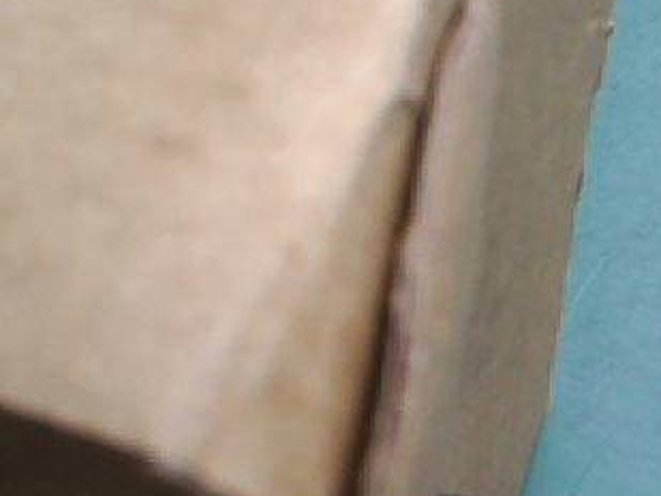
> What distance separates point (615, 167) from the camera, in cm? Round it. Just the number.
27
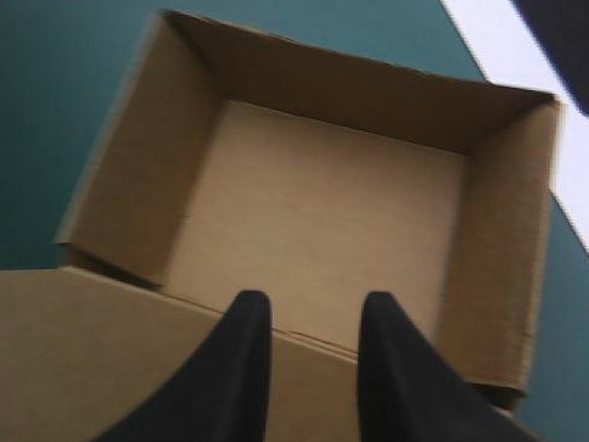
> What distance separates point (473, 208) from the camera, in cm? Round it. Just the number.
42
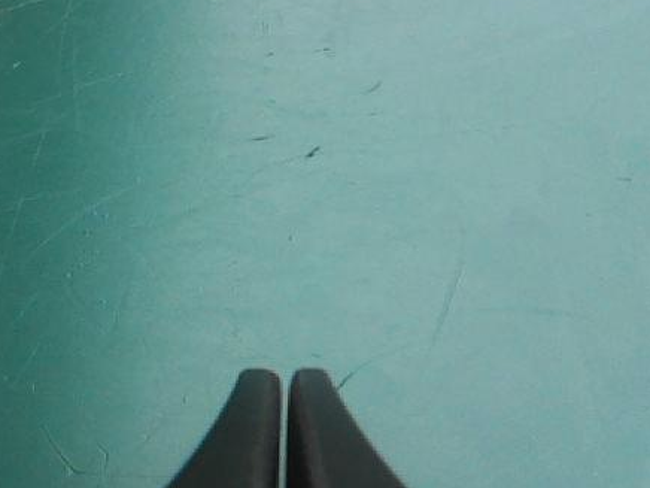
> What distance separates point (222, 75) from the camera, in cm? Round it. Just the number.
25
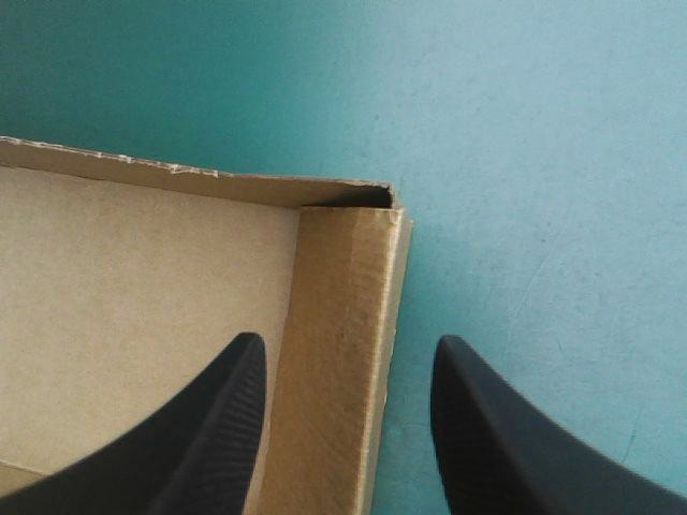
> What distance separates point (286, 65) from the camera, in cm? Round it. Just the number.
30
